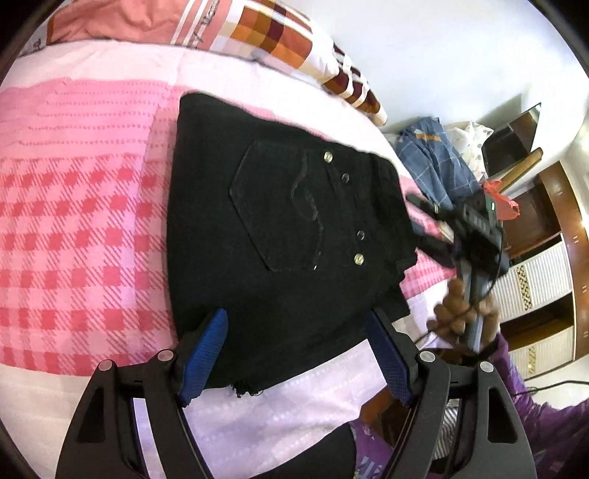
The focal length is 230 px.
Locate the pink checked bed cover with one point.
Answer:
[81, 228]

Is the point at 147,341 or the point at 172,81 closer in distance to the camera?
the point at 147,341

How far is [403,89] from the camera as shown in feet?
2.032

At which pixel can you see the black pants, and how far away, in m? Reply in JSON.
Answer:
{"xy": [279, 235], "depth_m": 0.161}

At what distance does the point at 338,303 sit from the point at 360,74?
0.623 m

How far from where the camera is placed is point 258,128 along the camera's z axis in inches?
7.17

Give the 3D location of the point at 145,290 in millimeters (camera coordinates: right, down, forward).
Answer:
(-98, 26, 123)

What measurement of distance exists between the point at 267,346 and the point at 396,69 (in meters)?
0.858

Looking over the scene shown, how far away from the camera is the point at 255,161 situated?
169 millimetres

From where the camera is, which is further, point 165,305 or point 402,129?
point 402,129

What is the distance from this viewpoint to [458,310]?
21.6cm

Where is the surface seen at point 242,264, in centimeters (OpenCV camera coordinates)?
(-3.3, 0.9, 13.8)

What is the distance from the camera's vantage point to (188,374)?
0.064 metres

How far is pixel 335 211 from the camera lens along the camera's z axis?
0.217 meters

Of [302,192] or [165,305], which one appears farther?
[302,192]

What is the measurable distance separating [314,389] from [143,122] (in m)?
0.293

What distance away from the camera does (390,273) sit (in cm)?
23.4

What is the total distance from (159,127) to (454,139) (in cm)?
118.2

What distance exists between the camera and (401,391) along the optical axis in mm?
63
